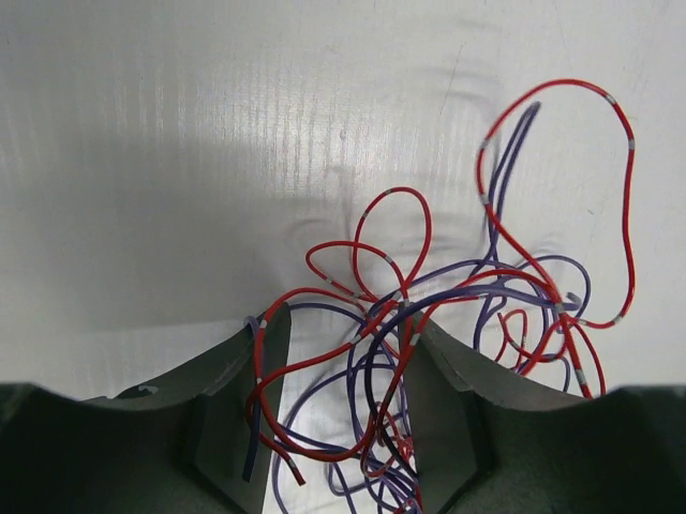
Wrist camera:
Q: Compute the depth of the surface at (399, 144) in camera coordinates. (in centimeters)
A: 14.6 cm.
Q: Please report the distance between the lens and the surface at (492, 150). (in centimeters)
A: 16.0 cm.
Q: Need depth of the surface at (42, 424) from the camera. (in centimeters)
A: 3.7 cm.
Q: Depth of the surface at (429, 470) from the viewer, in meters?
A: 0.097 m.
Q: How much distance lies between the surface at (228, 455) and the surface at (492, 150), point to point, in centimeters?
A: 13.8 cm.
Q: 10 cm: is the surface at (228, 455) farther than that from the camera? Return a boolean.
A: False
